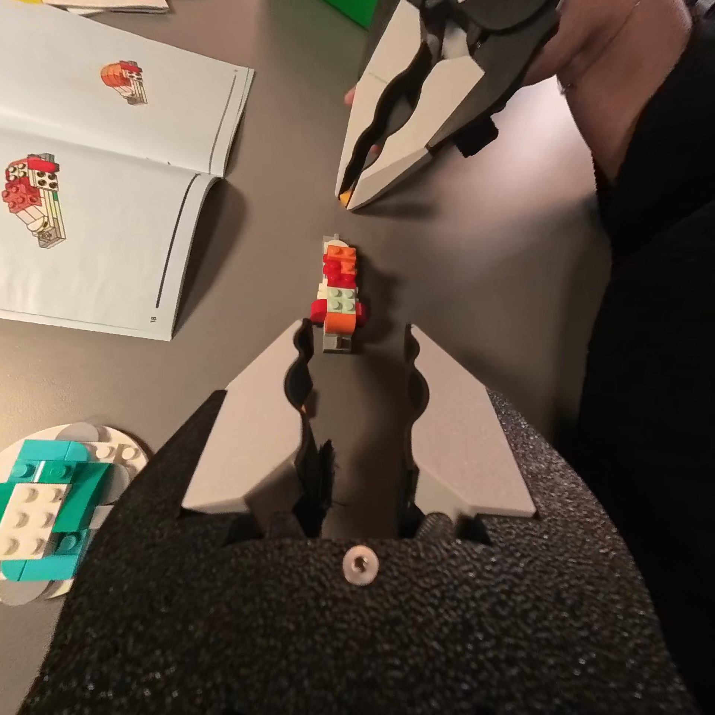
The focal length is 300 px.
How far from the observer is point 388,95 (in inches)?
7.19

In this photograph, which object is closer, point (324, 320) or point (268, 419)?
point (268, 419)

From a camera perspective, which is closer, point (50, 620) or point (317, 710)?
point (317, 710)

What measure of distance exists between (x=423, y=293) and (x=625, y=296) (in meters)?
0.133

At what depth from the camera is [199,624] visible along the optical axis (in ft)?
0.142

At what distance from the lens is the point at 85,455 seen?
0.123m

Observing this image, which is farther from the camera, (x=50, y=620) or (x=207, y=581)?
(x=50, y=620)

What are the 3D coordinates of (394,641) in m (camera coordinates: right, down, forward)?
(0.005, 0.040, 0.042)

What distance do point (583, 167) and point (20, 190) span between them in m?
0.451

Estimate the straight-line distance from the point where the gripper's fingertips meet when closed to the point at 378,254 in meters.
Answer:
0.082

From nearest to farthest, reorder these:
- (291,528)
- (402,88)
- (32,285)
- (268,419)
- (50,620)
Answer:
1. (291,528)
2. (268,419)
3. (50,620)
4. (32,285)
5. (402,88)

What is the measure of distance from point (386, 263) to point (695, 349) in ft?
0.563

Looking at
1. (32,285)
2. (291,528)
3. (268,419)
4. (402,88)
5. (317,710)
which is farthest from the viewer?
(402,88)

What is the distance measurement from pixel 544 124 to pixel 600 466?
0.359 m

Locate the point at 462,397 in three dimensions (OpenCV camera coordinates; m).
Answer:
(0.032, 0.012, 0.091)

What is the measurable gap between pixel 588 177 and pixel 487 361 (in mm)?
267

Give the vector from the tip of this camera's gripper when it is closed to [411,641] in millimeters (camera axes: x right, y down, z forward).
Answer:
(7, 55, -110)

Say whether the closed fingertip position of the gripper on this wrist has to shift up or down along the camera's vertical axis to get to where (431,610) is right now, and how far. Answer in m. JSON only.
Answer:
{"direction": "down", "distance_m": 0.053}

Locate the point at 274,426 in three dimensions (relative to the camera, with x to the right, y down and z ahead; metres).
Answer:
(-0.022, 0.018, 0.081)

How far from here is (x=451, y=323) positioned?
0.203 meters

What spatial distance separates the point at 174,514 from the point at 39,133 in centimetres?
25.8

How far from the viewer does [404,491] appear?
0.156 metres

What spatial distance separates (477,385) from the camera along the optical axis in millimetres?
95

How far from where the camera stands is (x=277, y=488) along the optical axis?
66 millimetres

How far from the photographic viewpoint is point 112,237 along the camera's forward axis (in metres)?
0.155

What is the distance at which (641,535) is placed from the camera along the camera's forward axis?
15.4 cm

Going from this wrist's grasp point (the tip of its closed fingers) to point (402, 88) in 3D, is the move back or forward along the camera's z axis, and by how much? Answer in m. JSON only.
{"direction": "forward", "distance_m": 0.033}
